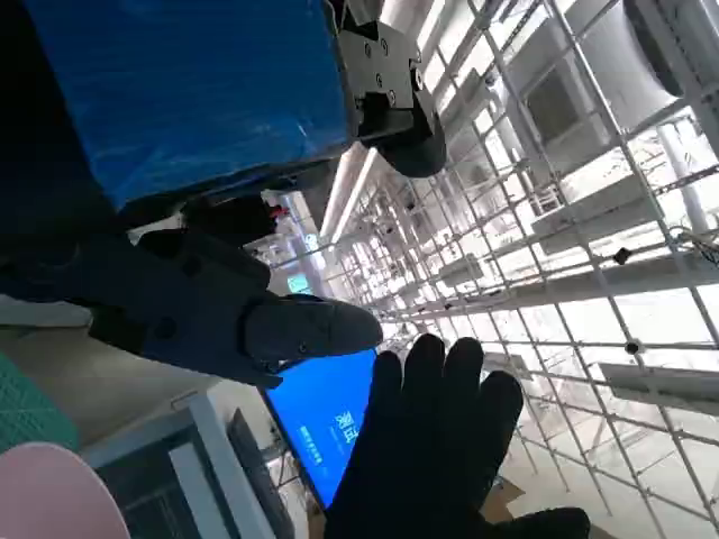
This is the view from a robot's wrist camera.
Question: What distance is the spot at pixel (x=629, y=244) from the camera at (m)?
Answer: 2.90

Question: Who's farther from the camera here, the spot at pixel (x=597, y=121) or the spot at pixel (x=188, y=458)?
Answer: spot at pixel (x=597, y=121)

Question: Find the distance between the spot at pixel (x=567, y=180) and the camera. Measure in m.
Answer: 3.16

